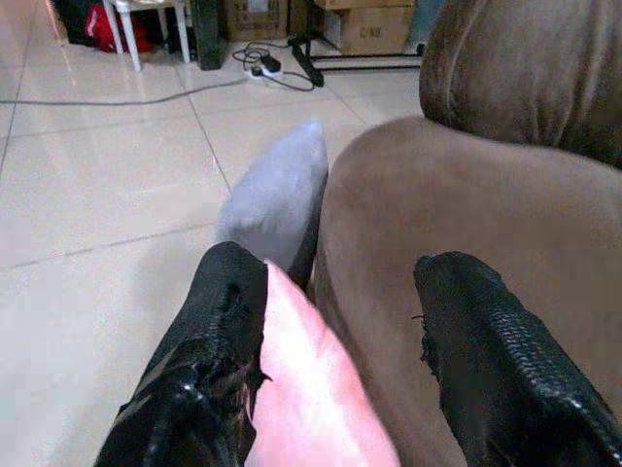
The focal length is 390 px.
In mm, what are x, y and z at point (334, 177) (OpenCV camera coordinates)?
(28, -69, 522)

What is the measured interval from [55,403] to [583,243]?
0.792 metres

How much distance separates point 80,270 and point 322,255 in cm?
64.8

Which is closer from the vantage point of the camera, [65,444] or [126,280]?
[65,444]

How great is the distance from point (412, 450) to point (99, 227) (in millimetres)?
884

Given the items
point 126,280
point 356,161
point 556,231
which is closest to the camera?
point 556,231

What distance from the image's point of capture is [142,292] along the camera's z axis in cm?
81.4

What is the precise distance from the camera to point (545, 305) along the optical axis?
13.34 inches

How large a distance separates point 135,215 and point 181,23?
949mm

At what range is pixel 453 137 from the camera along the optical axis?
0.576m

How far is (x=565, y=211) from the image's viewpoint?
44.2 centimetres

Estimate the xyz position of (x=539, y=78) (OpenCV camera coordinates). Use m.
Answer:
(0.316, -0.212, 0.549)

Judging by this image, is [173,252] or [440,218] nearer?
[440,218]

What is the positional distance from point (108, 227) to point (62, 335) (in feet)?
0.944

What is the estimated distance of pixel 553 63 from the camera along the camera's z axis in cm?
54.0

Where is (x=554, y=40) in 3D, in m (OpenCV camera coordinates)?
(0.322, -0.254, 0.527)

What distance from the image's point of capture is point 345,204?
46.8 cm

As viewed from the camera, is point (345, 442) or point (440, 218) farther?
point (440, 218)

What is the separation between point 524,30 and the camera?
523 millimetres

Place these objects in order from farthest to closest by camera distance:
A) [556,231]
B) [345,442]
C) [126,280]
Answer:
[126,280]
[556,231]
[345,442]

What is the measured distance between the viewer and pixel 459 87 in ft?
1.875

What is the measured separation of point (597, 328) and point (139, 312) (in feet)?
2.435

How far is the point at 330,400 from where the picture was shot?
0.325 meters
